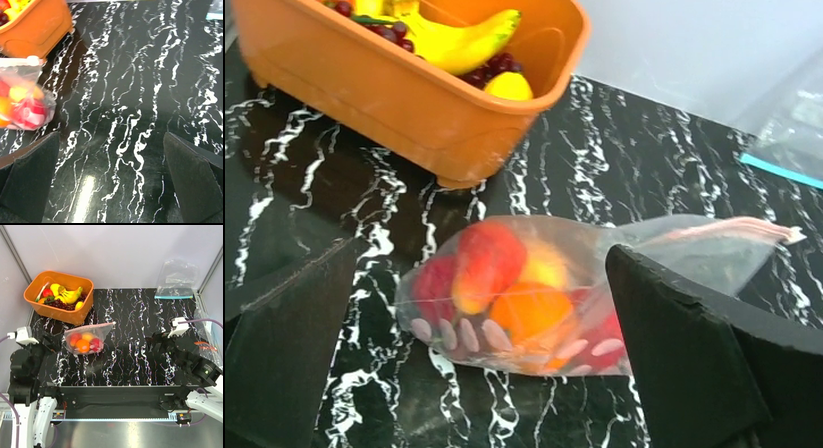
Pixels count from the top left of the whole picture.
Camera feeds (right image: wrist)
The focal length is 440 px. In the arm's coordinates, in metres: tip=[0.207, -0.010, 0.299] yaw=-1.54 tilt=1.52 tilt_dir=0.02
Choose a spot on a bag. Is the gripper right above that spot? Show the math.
Bag: at (576, 284)
Spot straight below the gripper: (371, 417)
Gap right in the image: about 0.121 m
Gap up in the image: about 0.074 m
Image right, in the arm's axes = (cos(yaw), sin(yaw)) = (cos(-1.54), sin(-1.54)) = (0.031, -1.000)
Image up, in the arm's axes = (-sin(yaw), cos(yaw)) = (1.000, 0.031)
Move = gap right * image right + gap up * image up = 0.121 * (0.031, -1.000) + 0.074 * (1.000, 0.031) = (0.078, -0.119) m
New position = tip + move = (0.207, -0.010) + (0.078, -0.119) = (0.285, -0.129) m
Distance to move = sqrt(0.078^2 + (-0.119)^2) = 0.142 m
Lined up (within 0.02 m)? 0.142 >= 0.02, so no
